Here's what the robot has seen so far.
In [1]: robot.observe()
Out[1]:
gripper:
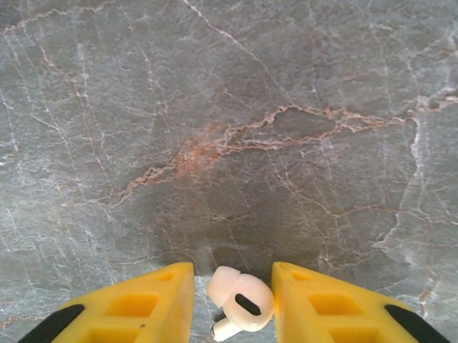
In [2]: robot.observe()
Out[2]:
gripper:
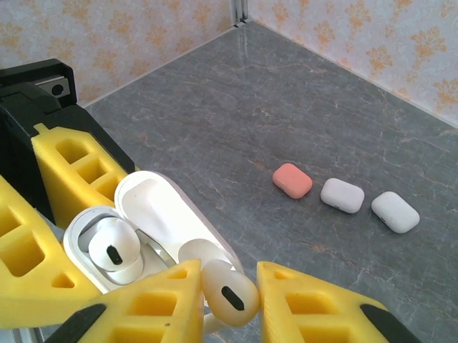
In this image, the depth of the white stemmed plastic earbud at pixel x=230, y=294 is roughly 7.9 centimeters.
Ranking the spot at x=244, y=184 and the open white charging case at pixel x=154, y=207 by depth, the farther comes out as the spot at x=244, y=184.
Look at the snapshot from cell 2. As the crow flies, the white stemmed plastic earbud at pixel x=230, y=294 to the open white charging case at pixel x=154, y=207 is 4.0 centimeters.
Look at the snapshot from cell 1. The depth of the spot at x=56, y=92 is 8.6 centimeters.
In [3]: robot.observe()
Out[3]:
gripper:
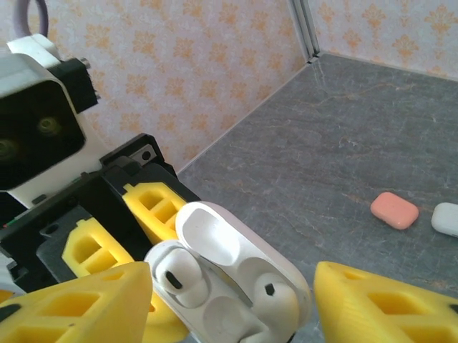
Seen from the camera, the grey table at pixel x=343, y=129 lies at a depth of 57.7 centimeters.
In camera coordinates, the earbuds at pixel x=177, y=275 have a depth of 9.8 centimeters.
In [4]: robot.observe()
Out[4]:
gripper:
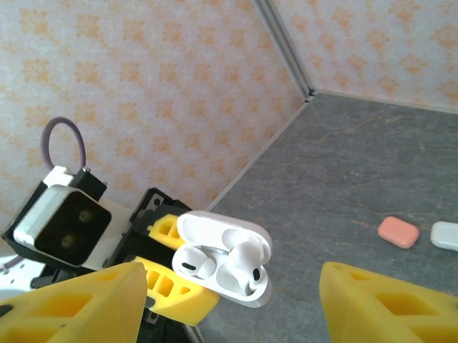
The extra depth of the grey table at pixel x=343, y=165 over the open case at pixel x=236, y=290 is 51.0 centimeters.
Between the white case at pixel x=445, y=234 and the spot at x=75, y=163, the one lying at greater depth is the spot at x=75, y=163.
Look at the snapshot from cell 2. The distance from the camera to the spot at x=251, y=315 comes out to 7.8 centimeters.
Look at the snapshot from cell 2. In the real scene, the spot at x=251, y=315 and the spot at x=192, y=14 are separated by 80.7 centimeters, point to point.
